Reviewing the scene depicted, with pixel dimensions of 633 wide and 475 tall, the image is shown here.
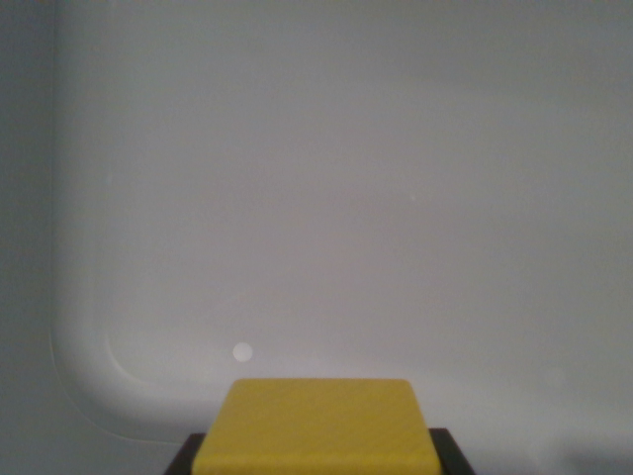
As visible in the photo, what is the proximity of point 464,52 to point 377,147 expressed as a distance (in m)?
0.09

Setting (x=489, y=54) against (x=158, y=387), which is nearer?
(x=489, y=54)

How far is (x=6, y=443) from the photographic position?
45.5 cm

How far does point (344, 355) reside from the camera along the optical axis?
1.578 feet

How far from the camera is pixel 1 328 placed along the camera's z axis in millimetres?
455

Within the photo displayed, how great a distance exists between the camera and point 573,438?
0.47m

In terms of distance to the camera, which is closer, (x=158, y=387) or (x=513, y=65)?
(x=513, y=65)

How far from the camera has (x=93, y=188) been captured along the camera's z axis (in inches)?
18.77

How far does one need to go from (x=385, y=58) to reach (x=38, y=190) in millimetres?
281

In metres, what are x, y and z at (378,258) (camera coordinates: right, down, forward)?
(0.045, 0.011, 0.473)

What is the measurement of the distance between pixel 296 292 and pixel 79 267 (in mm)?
173

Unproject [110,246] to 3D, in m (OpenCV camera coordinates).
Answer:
(-0.168, 0.002, 0.483)

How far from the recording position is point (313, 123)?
465 mm

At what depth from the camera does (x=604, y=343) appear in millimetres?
465

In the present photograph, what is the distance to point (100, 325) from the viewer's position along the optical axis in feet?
1.61

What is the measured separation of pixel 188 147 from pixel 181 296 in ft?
0.39

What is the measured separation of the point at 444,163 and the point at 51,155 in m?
0.30

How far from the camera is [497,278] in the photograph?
0.47m

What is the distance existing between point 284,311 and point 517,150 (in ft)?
0.71

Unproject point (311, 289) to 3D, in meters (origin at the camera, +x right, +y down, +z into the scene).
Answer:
(-0.008, 0.036, 0.478)
